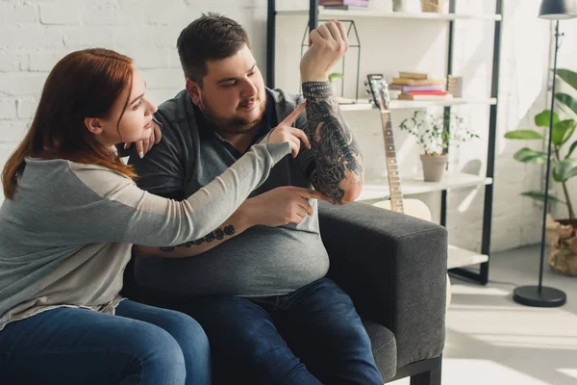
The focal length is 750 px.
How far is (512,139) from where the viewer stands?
12.5 feet

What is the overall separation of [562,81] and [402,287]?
250 cm

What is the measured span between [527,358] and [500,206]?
56.5 inches

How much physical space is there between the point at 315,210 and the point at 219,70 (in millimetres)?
462

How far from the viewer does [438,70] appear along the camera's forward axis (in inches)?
141

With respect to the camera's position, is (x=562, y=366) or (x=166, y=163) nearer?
(x=166, y=163)

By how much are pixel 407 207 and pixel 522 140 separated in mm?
1200

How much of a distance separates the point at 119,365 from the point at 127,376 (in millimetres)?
27

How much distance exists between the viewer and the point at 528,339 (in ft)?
9.36

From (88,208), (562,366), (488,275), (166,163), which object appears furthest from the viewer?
(488,275)

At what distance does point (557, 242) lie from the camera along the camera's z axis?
359cm

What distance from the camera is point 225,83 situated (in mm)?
1791

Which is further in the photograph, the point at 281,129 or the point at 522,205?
the point at 522,205

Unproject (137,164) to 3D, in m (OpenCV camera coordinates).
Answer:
(-0.37, -0.07, 1.81)

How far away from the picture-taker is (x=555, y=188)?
414 cm

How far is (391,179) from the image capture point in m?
2.93

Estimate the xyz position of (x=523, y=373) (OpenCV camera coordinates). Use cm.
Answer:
(81, 62, 255)

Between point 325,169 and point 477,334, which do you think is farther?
point 477,334

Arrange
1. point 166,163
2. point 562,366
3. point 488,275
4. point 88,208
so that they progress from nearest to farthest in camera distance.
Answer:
1. point 88,208
2. point 166,163
3. point 562,366
4. point 488,275

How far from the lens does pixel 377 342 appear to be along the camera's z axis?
1861 millimetres

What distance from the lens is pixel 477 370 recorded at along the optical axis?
2.59 m

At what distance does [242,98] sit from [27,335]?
0.73 m

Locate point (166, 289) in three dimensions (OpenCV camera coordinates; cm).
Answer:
(-30, 24, 182)
